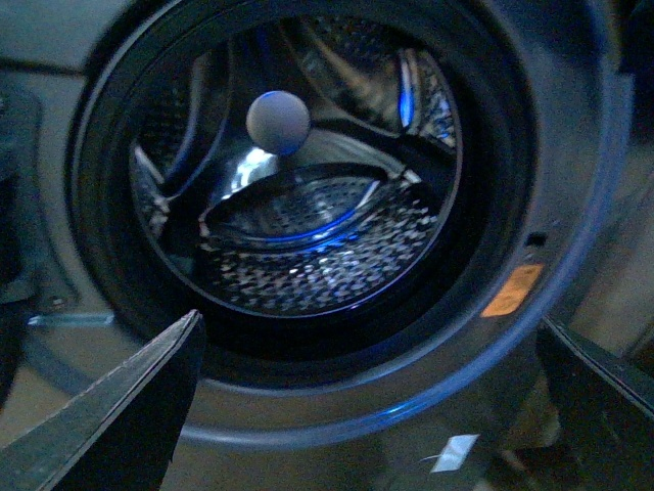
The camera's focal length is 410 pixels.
Query: How much is the distance from the surface at (310,440) to the surface at (416,361) in cm? Tell me briefly.
Result: Measured point to point, the surface at (310,440) and the surface at (416,361) are 14 centimeters apart.
Query: Do you see an orange sticker anywhere?
Result: yes
Query: How far is the surface at (295,367) from me, looking through this camera in cm? Tell me briefly.
Result: In camera coordinates, the surface at (295,367) has a depth of 42 centimeters.
